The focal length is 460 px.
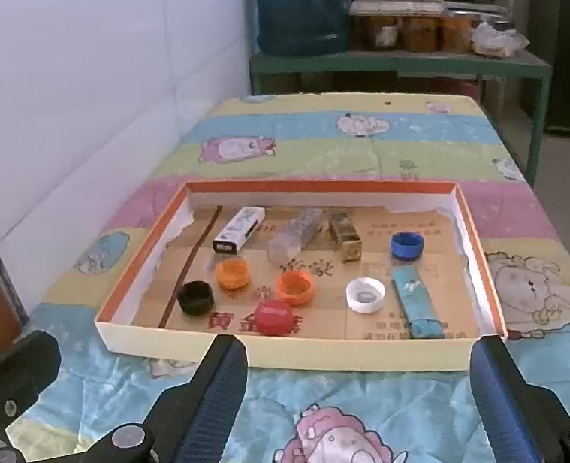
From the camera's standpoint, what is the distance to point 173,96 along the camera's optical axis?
0.726m

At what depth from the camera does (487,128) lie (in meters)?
0.689

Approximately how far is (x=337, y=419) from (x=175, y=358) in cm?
13.1

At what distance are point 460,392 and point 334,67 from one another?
1.024m

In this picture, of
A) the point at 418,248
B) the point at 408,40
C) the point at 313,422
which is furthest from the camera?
the point at 408,40

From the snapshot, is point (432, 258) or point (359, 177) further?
point (359, 177)

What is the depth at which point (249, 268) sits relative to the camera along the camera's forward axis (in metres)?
0.399

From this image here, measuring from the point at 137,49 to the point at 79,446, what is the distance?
506mm

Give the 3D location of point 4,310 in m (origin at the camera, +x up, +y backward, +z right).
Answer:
(-0.070, -0.358, -0.256)

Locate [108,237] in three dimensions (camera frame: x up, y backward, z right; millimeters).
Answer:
(-8, -493, -199)

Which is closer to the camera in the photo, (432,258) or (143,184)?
(432,258)

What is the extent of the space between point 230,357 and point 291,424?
0.637 feet

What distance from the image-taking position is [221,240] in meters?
0.432

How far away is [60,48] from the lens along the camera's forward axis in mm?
418

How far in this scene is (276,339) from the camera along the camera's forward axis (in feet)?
0.992

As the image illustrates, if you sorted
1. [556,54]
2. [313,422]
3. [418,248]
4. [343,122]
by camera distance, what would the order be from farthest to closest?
[556,54], [343,122], [418,248], [313,422]

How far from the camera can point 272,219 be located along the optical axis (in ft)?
1.607

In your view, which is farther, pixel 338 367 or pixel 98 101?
pixel 98 101

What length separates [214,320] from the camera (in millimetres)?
368

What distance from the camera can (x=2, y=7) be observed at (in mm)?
320

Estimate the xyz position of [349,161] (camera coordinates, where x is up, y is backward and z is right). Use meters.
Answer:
(0.093, -0.602, 0.084)

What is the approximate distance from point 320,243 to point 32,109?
312 millimetres

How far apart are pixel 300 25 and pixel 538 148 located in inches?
29.86
